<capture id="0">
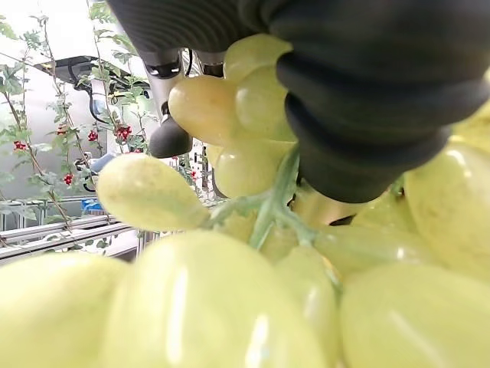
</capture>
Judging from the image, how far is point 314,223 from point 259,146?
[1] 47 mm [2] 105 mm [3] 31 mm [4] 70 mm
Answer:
3
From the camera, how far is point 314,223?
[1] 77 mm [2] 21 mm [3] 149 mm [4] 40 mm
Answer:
1
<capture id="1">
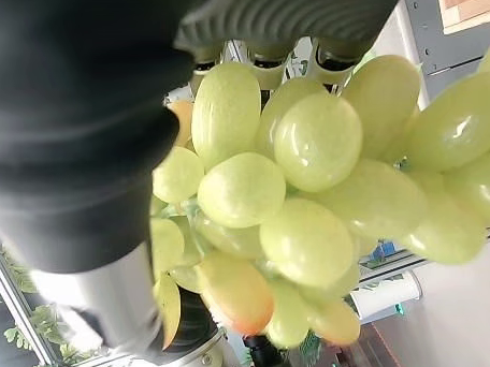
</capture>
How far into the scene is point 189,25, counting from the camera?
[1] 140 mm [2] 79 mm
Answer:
2
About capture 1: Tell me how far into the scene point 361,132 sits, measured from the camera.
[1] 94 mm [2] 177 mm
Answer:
1
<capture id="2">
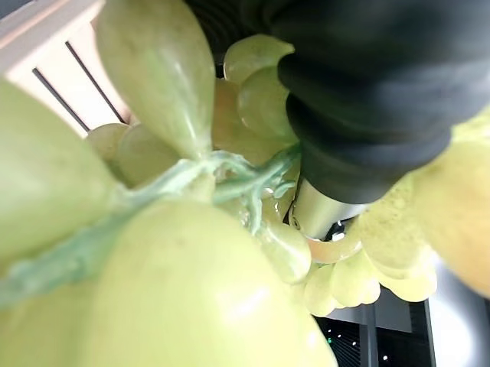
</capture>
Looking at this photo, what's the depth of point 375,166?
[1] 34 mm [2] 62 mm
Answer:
2
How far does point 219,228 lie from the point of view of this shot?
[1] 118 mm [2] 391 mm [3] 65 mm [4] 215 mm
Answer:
3
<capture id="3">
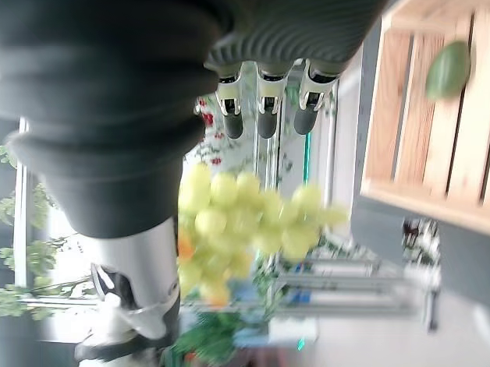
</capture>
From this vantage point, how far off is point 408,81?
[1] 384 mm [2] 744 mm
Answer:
1
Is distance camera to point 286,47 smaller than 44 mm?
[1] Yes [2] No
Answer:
2
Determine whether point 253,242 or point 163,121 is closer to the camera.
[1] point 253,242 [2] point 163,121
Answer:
2
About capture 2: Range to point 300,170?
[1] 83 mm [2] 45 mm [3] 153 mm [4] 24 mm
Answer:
1
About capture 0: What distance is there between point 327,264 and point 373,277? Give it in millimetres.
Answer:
11 mm
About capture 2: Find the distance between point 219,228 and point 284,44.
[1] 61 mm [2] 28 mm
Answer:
1
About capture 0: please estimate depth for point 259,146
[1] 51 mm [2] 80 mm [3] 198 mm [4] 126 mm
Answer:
2
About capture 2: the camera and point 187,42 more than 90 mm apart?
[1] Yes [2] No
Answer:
2
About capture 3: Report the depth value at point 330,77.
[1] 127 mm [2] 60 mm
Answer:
1
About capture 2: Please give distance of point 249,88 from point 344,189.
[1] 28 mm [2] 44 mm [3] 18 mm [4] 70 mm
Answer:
2
